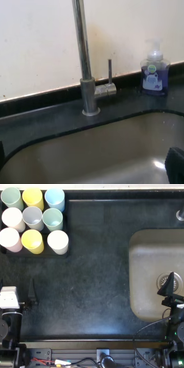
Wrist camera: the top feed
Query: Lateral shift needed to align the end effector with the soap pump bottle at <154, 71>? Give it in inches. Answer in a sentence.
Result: To line the gripper up with the soap pump bottle at <154, 71>, it needs to move 7.6 in right.
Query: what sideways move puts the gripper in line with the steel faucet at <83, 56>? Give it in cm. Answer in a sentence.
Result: To line the gripper up with the steel faucet at <83, 56>, it needs to move 1.0 cm left.
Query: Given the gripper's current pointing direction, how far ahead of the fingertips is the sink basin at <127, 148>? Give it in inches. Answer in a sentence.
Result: For the fingertips to be even with the sink basin at <127, 148>, the arm must advance 10.0 in.
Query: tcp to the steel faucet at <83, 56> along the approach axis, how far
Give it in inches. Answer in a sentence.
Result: The along-axis distance from the fingertips to the steel faucet at <83, 56> works out to 12.7 in.
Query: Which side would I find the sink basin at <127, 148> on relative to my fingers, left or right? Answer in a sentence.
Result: The lateral correction needed for the sink basin at <127, 148> is to the right.
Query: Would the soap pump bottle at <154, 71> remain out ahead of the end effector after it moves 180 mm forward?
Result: Yes.
